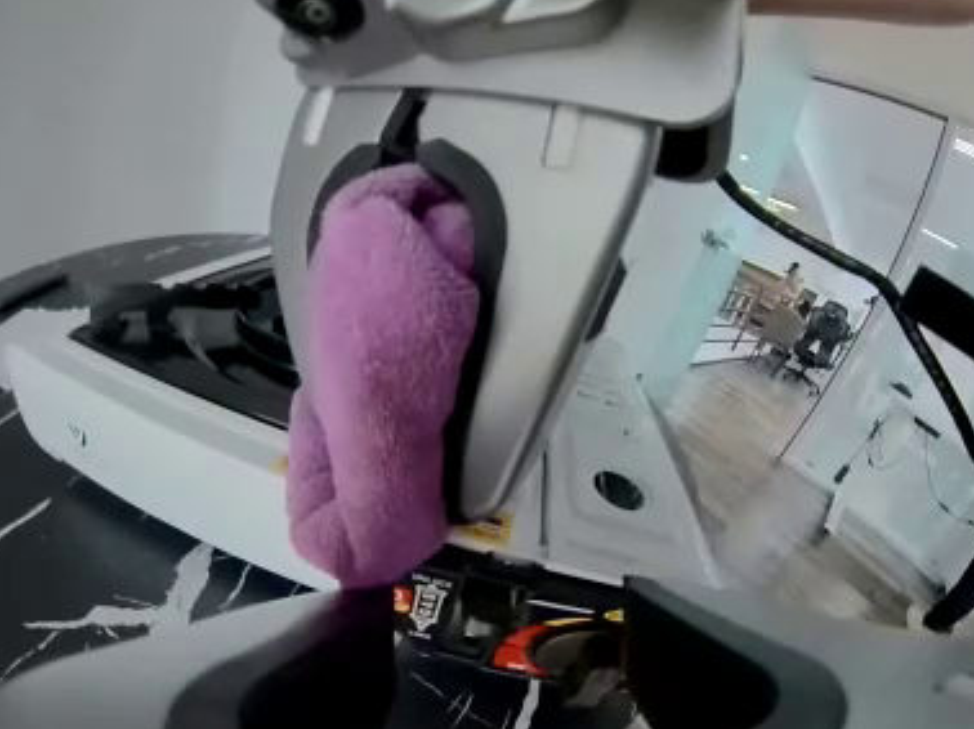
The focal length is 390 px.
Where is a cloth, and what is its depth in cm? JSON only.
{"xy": [382, 382], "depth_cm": 7.5}
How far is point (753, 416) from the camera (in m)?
2.515
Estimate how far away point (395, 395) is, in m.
0.077
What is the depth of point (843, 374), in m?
1.793
